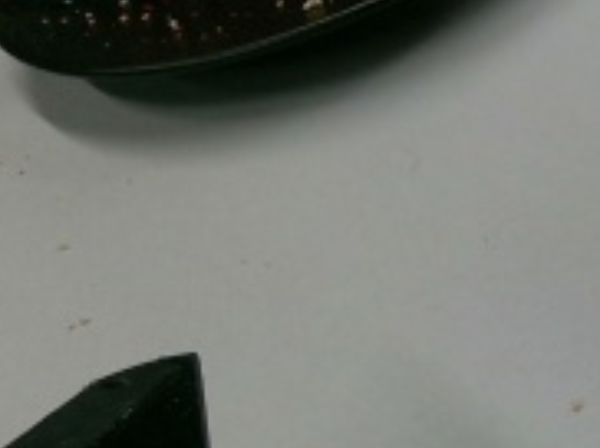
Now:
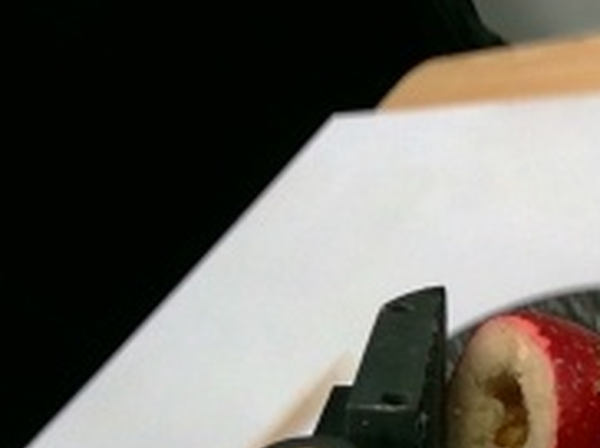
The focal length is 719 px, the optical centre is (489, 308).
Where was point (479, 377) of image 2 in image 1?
moved
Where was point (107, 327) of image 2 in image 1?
out of view
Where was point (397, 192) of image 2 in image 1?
out of view
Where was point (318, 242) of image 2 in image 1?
out of view
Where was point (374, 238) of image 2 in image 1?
out of view
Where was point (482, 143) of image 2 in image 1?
out of view
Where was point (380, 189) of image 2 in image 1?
out of view
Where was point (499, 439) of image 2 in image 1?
moved
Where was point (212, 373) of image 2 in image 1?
out of view
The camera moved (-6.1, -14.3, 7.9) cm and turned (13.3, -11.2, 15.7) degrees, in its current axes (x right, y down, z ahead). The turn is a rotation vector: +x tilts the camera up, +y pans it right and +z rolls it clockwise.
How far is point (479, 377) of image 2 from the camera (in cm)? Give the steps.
Same point in image 1: it moved, so can't triangulate
Depth by eye ≈ 9.7 cm
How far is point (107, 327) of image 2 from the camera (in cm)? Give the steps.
Same point in image 1: out of view, so can't triangulate
Depth by eye ≈ 95.2 cm
